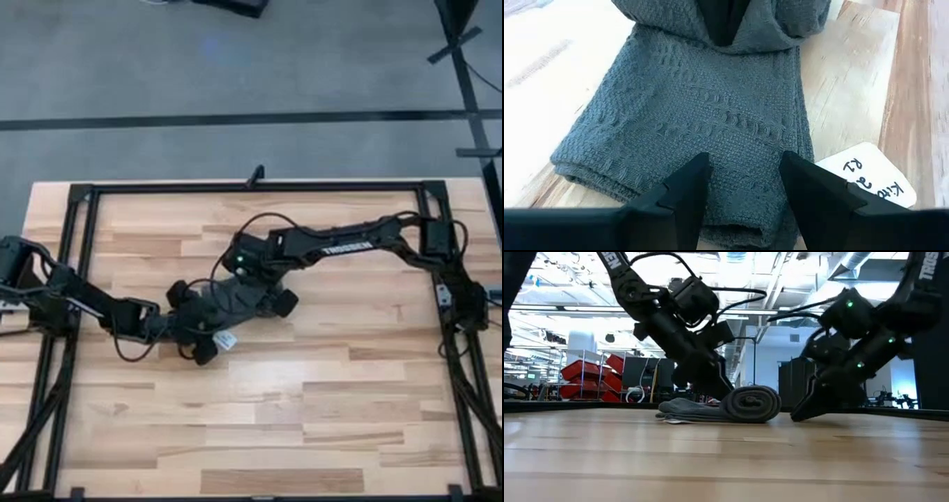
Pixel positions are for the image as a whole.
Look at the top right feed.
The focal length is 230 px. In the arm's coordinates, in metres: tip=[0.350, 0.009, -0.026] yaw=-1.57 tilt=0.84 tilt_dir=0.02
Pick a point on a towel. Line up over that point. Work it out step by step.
Towel: at (712, 119)
Where the gripper would land: (747, 172)
Error right in the image ≈ -0.019 m
Error up in the image ≈ 0.030 m
Image right, in the arm's axes = (cos(yaw), sin(yaw)) = (cos(-1.57), sin(-1.57)) = (0.001, -1.000)
Image up, in the arm's axes = (-sin(yaw), cos(yaw)) = (1.000, 0.001)
Move = error right × image right + error up × image up = -0.019 × (0.001, -1.000) + 0.030 × (1.000, 0.001) = (0.030, 0.019) m
Target = tip + move = (0.350, 0.009) + (0.030, 0.019) = (0.380, 0.028) m
Distance to move = √(0.030² + 0.019²) = 0.036 m
Lined up already (within 0.02 m)? 0.036 ≥ 0.02, so no
